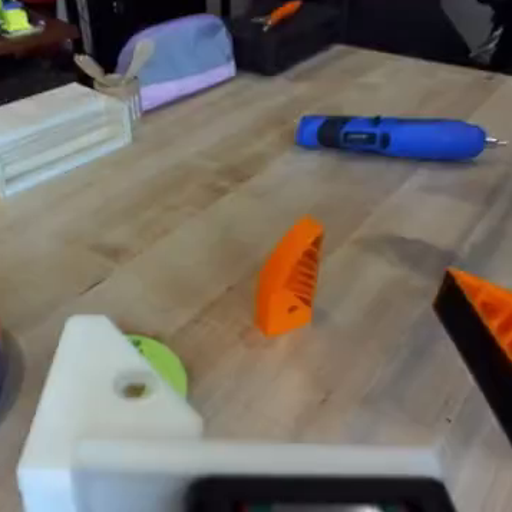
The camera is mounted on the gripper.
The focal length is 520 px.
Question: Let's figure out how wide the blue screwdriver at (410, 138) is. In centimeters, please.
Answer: roughly 4.3 centimeters

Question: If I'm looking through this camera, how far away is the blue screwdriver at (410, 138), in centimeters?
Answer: roughly 58.8 centimeters

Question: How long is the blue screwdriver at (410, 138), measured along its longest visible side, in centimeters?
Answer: roughly 25.8 centimeters

